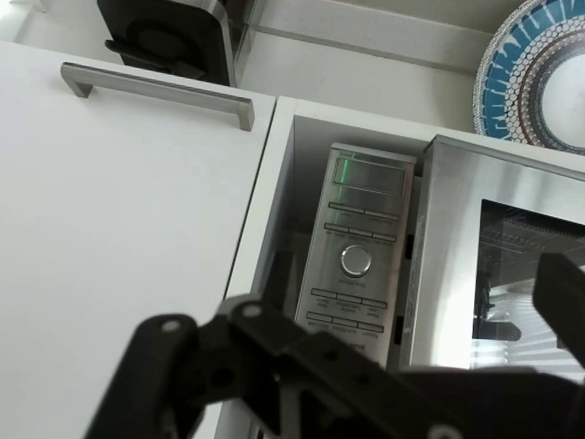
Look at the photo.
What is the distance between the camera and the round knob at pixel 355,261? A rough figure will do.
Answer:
Approx. 39 centimeters.
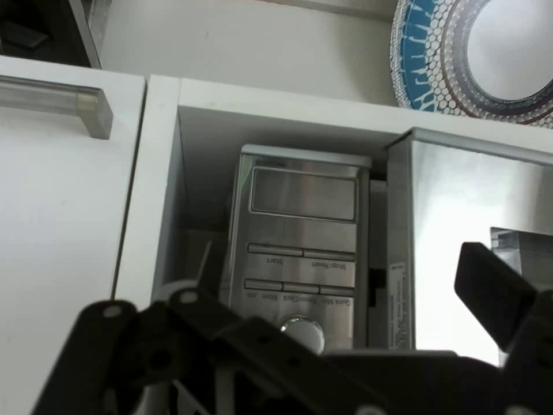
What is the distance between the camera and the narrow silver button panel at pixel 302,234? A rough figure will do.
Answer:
Approx. 25 centimeters.
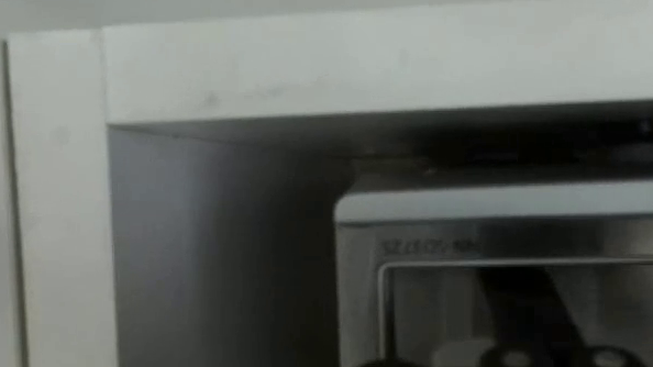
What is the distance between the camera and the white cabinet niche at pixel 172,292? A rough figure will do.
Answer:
Approx. 19 centimeters.
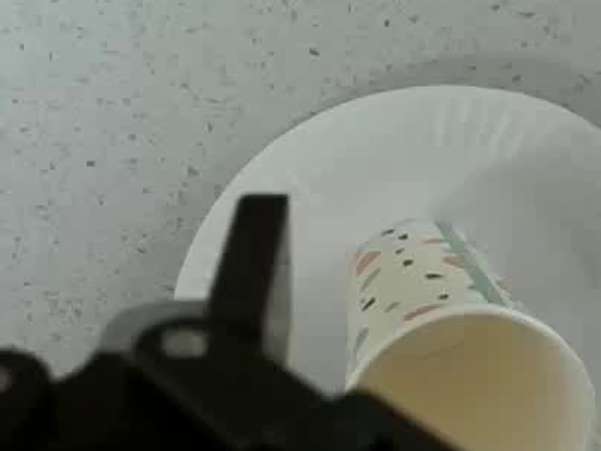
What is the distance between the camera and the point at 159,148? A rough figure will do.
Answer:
Approx. 43 centimeters.
